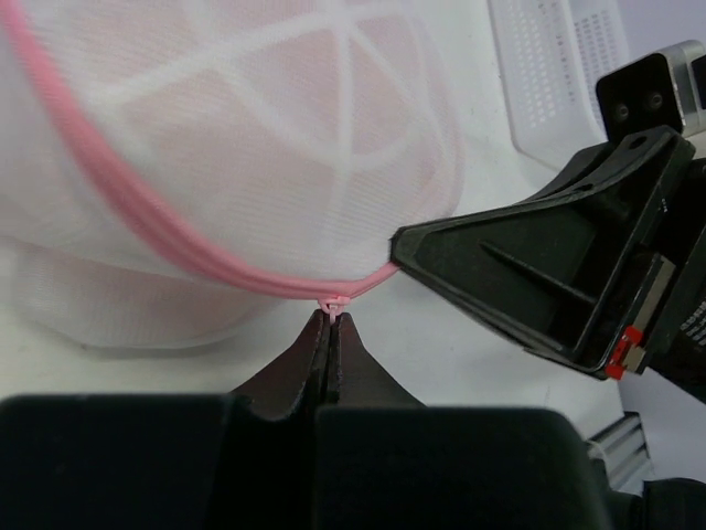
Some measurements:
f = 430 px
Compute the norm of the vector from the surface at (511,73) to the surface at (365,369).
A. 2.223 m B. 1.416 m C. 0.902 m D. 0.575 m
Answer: D
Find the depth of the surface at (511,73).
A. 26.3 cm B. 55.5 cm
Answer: B
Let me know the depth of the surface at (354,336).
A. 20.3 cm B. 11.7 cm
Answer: B
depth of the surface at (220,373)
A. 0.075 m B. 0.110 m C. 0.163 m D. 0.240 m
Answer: D
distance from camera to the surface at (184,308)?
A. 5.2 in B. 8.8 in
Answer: B
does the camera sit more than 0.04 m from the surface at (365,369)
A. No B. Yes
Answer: B
